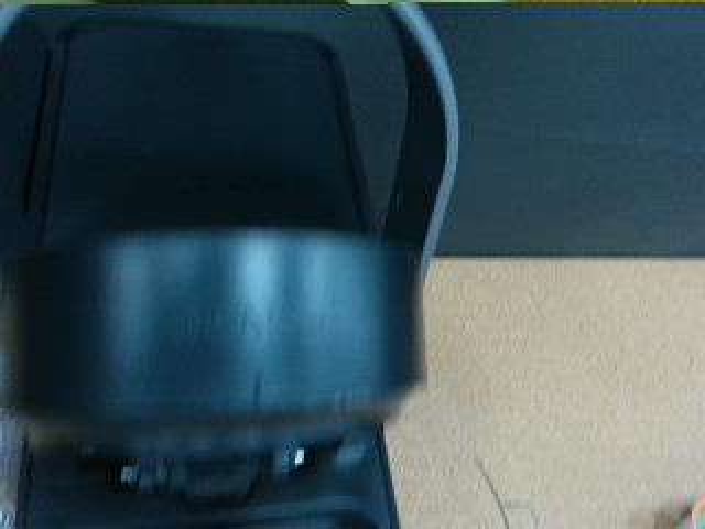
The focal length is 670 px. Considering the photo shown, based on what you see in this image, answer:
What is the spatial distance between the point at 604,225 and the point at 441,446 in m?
0.26

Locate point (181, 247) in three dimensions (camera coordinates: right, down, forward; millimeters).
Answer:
(-35, -3, 131)

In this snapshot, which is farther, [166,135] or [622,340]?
[622,340]

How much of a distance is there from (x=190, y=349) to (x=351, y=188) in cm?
14.2

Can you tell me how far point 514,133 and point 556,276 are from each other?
223 millimetres

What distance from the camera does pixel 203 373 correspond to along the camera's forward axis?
0.13m

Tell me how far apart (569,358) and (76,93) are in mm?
485

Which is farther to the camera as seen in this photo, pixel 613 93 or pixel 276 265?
pixel 613 93

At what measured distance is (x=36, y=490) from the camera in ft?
0.68

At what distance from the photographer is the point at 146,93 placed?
10.52 inches

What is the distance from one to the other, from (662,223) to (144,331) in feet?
1.99

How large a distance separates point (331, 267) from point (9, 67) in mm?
192

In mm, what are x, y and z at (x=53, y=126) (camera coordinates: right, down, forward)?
(-113, -50, 248)

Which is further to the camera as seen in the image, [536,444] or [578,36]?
[536,444]

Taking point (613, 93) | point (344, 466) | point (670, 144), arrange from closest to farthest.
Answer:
point (344, 466)
point (613, 93)
point (670, 144)

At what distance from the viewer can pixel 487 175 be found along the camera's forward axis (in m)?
0.53

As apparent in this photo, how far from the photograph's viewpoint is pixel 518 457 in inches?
21.54

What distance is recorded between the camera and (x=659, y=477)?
56.4 cm

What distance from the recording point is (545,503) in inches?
20.83

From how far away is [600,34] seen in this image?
411mm

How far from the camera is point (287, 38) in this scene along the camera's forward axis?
0.30m

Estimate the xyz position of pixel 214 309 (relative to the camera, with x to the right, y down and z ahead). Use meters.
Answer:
(-0.029, 0.009, 0.131)

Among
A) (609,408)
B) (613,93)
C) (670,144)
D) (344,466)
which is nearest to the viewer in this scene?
(344,466)
